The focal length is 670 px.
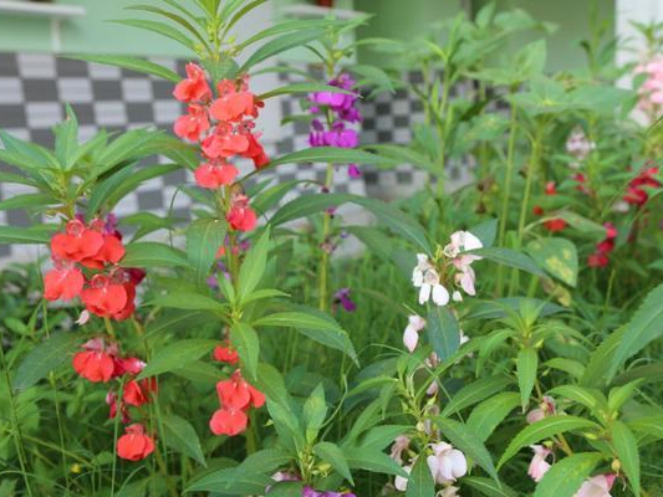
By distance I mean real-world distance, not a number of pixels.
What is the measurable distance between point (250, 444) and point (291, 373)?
9 centimetres

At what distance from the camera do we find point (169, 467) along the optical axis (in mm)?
916

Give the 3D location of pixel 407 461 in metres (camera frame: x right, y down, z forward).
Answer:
(0.08, 0.22, 0.69)

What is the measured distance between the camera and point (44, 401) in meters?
1.06

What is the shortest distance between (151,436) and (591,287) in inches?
41.6

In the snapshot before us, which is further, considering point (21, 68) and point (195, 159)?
point (21, 68)

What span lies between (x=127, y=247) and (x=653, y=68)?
1686 mm

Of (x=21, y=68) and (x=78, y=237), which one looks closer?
(x=78, y=237)

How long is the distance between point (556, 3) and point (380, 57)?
1.80m

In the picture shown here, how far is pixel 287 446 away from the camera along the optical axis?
62 centimetres

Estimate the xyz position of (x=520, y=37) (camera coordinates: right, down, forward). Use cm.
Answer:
(123, -137, 431)

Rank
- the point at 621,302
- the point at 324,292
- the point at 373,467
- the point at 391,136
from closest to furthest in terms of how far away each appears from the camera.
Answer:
1. the point at 373,467
2. the point at 324,292
3. the point at 621,302
4. the point at 391,136

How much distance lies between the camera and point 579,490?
1.86ft

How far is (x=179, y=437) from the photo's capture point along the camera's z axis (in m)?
0.72

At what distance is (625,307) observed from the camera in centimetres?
136

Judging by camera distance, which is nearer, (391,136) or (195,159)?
(195,159)

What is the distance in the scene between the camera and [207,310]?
0.68 meters

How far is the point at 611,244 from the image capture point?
4.78 ft

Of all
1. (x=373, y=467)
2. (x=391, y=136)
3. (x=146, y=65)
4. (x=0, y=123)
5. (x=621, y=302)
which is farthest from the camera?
(x=391, y=136)

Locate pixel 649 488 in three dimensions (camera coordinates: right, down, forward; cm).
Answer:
(32, 24, 67)

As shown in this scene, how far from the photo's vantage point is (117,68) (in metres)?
2.36

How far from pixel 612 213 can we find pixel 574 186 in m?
0.11

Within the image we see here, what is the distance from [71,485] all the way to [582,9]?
4.70m
